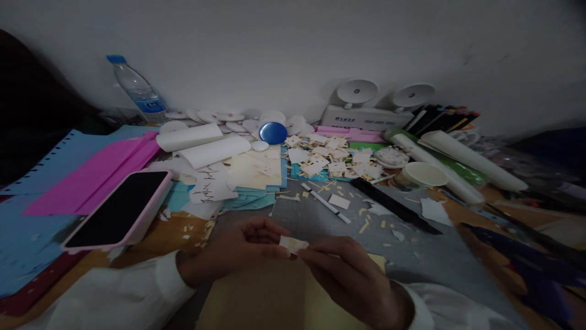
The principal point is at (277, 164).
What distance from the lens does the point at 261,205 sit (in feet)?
0.94

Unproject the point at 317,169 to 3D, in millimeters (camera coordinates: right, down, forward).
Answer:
(94, 15, 343)

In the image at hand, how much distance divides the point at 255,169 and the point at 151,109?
1.266ft

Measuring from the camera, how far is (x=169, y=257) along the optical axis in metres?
0.19

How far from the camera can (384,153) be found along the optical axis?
0.38 meters

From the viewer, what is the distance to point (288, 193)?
0.31 m

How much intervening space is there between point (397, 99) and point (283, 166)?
1.192 feet

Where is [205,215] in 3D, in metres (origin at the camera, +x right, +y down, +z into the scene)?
(-0.136, 0.128, 0.275)

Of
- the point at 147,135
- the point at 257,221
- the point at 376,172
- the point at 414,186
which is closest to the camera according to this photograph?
the point at 257,221

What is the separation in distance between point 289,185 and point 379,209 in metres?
0.19

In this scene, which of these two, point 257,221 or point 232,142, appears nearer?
point 257,221

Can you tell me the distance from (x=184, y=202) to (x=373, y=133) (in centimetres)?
55.4

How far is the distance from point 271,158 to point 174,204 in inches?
9.53

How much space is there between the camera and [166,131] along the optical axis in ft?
1.33

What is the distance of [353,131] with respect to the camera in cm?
44.4

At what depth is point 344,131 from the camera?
1.475ft

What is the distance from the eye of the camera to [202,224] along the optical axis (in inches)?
10.46

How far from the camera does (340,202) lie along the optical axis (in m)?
0.30

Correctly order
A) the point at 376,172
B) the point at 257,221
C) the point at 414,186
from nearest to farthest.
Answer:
the point at 257,221
the point at 414,186
the point at 376,172

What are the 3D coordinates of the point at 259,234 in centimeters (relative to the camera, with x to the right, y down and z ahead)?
(-2.6, 13.4, 21.1)

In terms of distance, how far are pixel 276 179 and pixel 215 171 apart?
0.14 metres

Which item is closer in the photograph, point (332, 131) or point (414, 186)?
point (414, 186)
